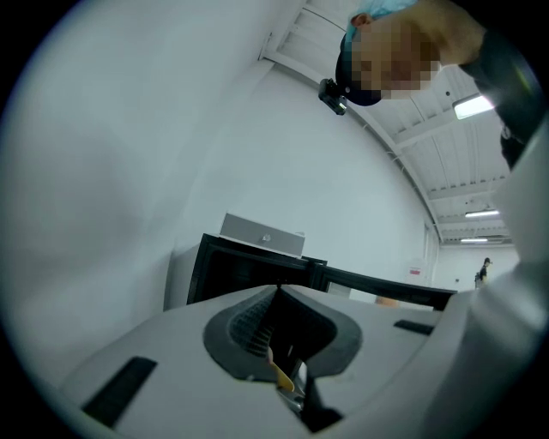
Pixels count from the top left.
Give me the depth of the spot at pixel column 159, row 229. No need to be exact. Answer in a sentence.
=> The spot at pixel column 159, row 229 sits about 47 cm away.
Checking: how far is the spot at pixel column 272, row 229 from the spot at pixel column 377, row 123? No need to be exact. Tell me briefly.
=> Just about 198 cm.
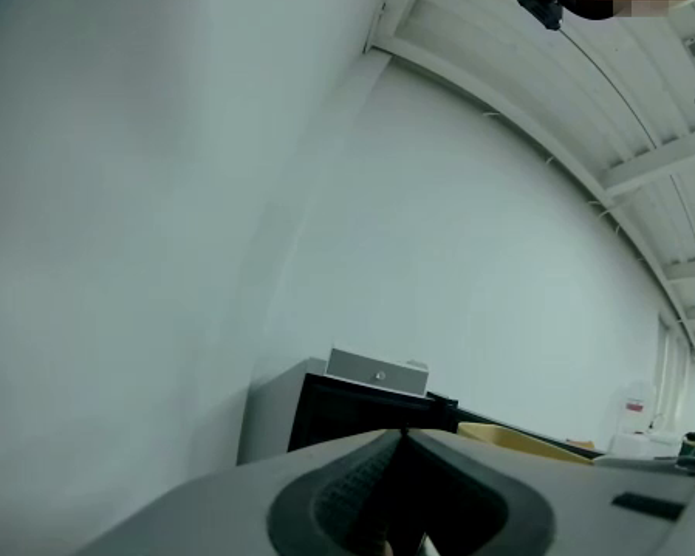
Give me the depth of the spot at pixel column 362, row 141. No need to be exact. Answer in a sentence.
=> The spot at pixel column 362, row 141 sits about 104 cm away.
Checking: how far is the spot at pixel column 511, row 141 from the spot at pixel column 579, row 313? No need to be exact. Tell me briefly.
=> Just about 126 cm.
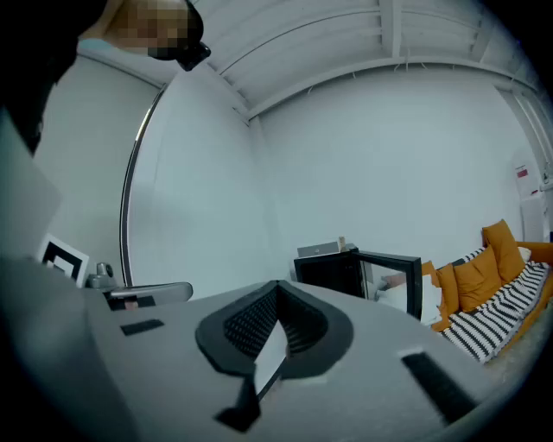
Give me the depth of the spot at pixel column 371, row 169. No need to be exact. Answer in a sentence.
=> The spot at pixel column 371, row 169 sits about 89 cm away.
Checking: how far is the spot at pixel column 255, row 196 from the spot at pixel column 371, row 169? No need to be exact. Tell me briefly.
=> Just about 103 cm.
